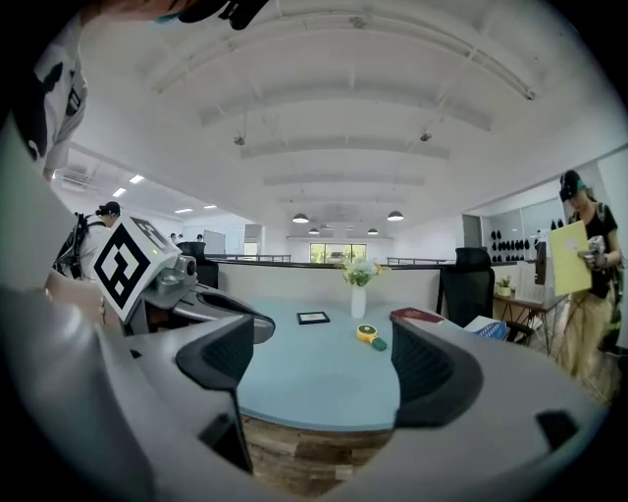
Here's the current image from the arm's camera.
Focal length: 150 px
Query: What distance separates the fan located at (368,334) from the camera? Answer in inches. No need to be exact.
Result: Roughly 19 inches.
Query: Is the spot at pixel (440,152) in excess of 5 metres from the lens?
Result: No.
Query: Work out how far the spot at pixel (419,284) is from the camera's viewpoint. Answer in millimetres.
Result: Roughly 948 millimetres.
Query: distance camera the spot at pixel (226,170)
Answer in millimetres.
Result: Roughly 3140 millimetres.
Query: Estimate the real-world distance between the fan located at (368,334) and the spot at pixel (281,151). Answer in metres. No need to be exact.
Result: Roughly 4.04 metres.
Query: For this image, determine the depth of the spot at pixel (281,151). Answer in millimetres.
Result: Roughly 3247 millimetres.
